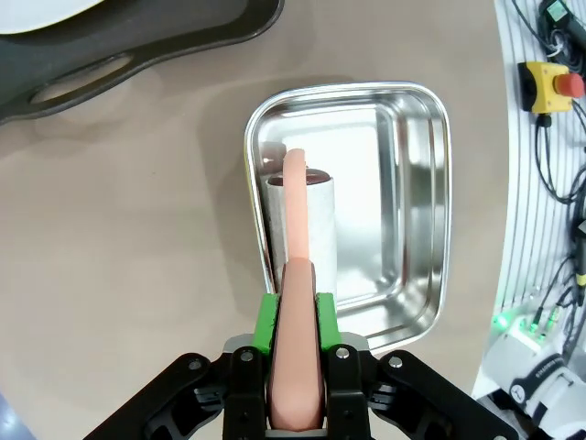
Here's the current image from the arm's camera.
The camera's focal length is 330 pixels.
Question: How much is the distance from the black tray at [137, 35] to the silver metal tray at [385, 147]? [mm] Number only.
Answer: 197

